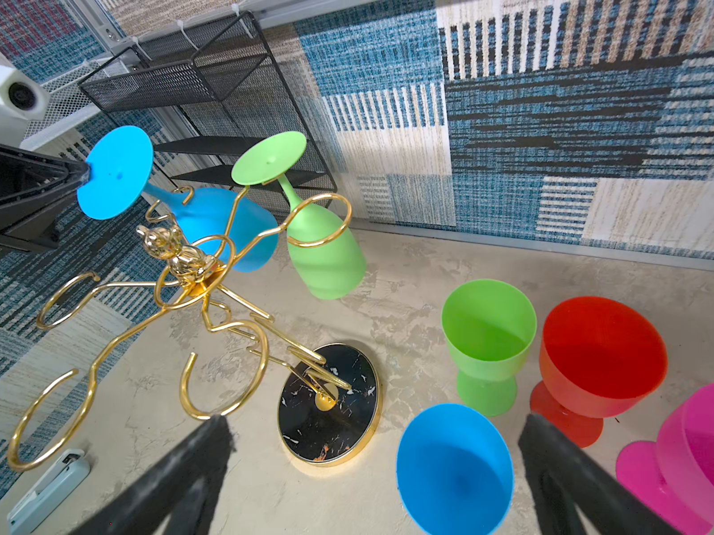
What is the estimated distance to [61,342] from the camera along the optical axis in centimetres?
64.5

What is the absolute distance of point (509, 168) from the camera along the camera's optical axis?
45.8 centimetres

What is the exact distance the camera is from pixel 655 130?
0.338 m

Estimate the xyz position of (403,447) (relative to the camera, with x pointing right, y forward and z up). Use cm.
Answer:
(3.8, 23.8, -13.3)

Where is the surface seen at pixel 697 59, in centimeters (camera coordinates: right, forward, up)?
(34.7, 28.1, 19.9)

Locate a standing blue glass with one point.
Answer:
(455, 467)

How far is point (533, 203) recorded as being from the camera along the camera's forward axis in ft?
1.570

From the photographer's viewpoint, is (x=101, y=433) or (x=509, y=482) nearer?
(x=509, y=482)

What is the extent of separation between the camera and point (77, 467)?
509 millimetres

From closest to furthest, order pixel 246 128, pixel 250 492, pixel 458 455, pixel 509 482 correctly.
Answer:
pixel 509 482 → pixel 458 455 → pixel 250 492 → pixel 246 128

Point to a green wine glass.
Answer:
[323,250]

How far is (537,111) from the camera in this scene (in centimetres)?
38.3

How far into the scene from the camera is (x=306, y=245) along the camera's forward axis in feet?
0.972

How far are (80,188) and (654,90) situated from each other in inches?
22.58

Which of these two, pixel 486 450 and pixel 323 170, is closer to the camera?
pixel 486 450

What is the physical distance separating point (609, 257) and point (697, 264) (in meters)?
0.103

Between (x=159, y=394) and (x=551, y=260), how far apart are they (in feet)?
2.338

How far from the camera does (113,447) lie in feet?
1.750

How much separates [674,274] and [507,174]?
26.3cm
